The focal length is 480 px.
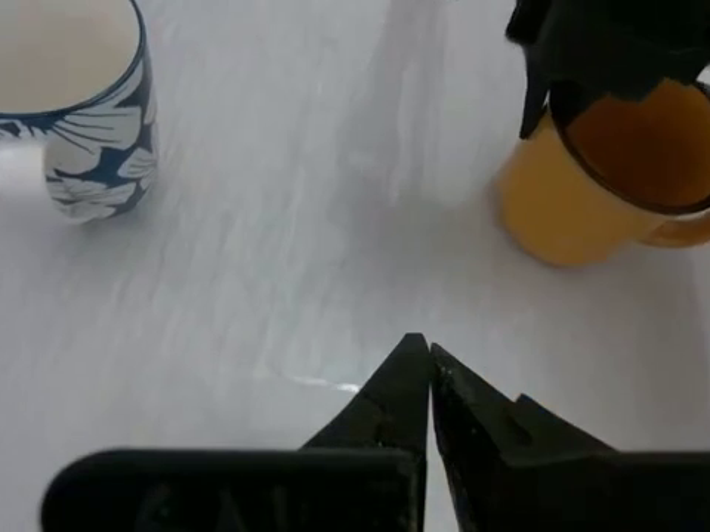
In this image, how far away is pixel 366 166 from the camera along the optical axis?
12.77 inches

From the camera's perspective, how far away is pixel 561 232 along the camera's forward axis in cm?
28.0

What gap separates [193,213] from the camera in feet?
0.945

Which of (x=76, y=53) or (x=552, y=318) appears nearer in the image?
(x=76, y=53)

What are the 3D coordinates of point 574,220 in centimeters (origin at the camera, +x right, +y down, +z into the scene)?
(12.3, -2.5, 26.3)

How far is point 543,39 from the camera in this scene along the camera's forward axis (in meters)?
0.202

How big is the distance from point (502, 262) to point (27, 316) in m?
0.277

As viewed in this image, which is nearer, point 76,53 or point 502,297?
point 76,53

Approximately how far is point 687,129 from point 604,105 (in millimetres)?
47

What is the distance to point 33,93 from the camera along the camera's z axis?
7.54 inches

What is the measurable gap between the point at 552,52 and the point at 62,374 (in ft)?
0.904

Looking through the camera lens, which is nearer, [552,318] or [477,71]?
[552,318]

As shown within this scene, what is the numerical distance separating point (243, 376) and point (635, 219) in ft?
0.724

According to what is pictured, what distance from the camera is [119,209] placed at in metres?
0.264

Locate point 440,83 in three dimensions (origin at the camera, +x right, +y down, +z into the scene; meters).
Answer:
(0.065, -0.140, 0.365)

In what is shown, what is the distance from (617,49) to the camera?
181mm

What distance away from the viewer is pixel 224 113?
0.317 m
